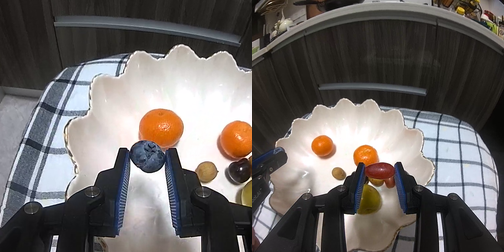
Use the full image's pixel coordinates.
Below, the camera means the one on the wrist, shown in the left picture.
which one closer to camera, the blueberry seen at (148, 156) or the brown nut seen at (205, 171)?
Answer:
The blueberry
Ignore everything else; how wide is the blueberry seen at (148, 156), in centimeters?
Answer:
2.2 centimeters
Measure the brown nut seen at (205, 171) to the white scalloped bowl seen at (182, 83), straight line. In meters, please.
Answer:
0.119 meters
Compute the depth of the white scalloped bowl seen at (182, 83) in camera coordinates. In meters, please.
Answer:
0.260 meters
